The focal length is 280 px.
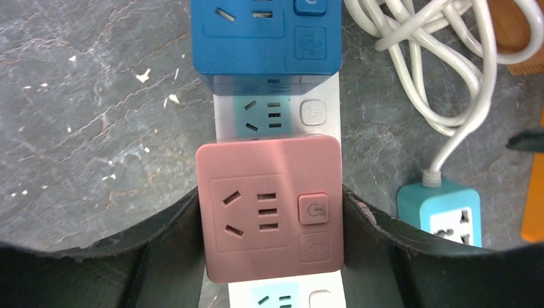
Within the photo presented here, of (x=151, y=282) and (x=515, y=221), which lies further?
(x=515, y=221)

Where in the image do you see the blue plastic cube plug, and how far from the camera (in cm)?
(266, 38), 10.3 cm

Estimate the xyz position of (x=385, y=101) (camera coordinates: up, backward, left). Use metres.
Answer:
(0.042, -0.217, -0.085)

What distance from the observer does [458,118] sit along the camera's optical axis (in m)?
0.207

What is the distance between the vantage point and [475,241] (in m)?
0.209

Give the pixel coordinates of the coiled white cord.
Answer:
(442, 58)

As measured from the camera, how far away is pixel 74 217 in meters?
0.201

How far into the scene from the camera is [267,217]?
0.113m

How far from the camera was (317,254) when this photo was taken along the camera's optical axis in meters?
0.116

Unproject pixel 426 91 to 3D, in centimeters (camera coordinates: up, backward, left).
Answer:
(5.1, -22.0, -12.0)

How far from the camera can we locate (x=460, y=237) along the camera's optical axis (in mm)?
208

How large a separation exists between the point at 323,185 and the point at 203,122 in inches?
4.75

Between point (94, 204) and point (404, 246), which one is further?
point (94, 204)

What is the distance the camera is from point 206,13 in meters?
0.100

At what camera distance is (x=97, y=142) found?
0.195 metres

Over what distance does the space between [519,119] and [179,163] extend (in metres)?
0.283

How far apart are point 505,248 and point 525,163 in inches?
3.11

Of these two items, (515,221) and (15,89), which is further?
(515,221)

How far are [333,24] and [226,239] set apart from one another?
9.4 cm
